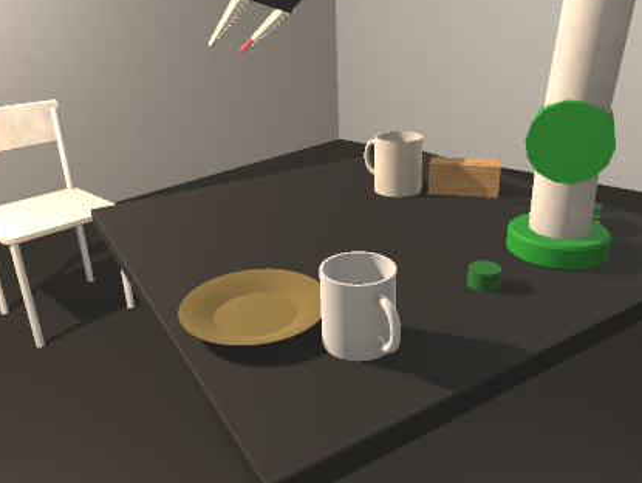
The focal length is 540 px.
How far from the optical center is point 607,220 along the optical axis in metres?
0.877

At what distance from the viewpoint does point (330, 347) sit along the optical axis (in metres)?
0.570

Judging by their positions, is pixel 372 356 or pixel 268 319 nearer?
pixel 372 356

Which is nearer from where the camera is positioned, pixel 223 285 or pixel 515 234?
pixel 223 285

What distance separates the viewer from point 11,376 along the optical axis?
6.414 ft

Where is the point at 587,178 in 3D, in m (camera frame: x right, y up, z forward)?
(0.332, 0.078, 0.674)

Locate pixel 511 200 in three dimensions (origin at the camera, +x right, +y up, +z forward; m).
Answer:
(0.345, 0.074, 0.980)

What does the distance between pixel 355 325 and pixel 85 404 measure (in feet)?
5.117

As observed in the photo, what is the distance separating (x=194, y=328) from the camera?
1.951 ft

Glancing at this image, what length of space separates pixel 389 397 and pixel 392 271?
128 mm

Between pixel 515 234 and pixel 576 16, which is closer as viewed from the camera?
pixel 576 16

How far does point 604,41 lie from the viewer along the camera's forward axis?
62.6cm

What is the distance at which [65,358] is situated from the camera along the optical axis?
204.6 cm

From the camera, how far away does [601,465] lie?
1.493 metres

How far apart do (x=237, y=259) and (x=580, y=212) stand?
0.476 meters

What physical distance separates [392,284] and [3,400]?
5.855 feet

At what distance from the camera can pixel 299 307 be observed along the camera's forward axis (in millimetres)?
651
